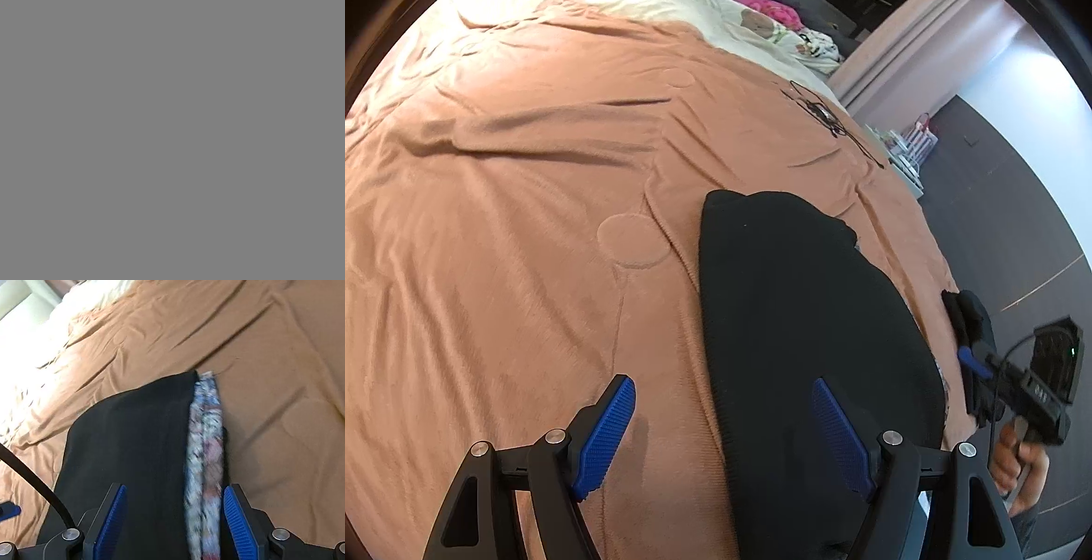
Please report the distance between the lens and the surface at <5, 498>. Approximately 40.7 centimeters
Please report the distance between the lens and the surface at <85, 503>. Approximately 24.0 centimeters
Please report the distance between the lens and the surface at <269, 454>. Approximately 20.7 centimeters
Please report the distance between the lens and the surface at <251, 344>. Approximately 31.5 centimeters
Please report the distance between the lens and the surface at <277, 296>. Approximately 35.5 centimeters
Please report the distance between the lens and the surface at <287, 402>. Approximately 23.1 centimeters
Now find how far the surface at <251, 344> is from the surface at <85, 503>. Approximately 29.4 centimeters
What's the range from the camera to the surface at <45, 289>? Approximately 133.4 centimeters
